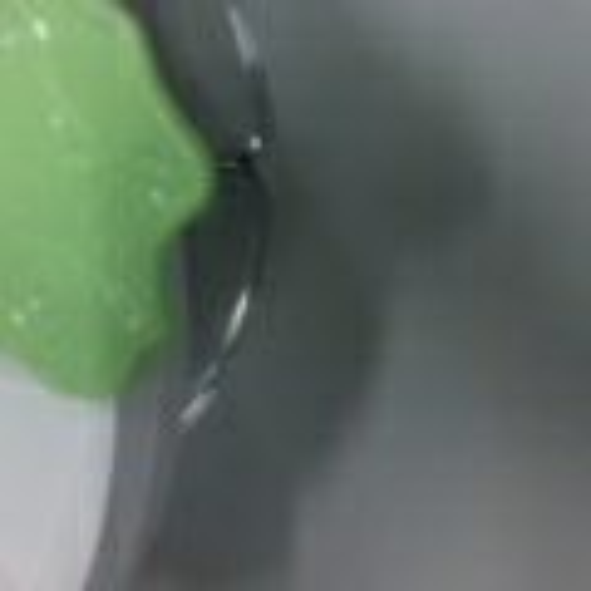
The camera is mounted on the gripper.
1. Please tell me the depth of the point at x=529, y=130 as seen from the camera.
7.1 in
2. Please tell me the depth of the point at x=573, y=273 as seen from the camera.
7.3 in
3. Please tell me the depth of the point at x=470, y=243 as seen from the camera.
7.5 in
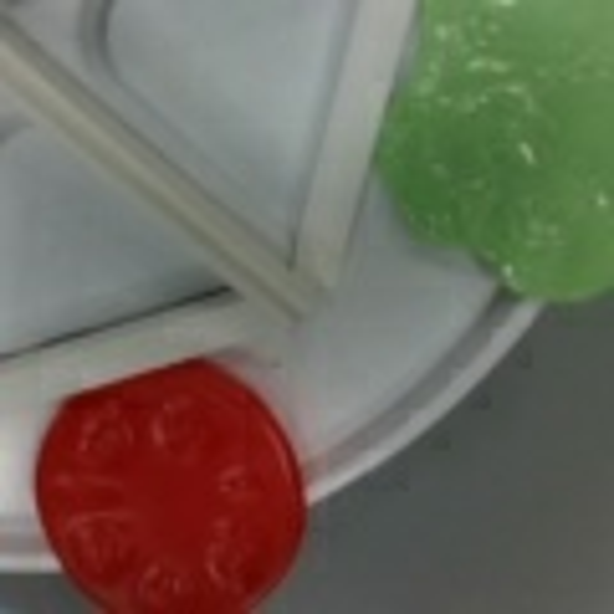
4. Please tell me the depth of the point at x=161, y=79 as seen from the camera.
6.3 in
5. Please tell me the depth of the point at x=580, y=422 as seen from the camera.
9.3 in
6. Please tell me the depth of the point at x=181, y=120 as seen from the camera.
6.4 in
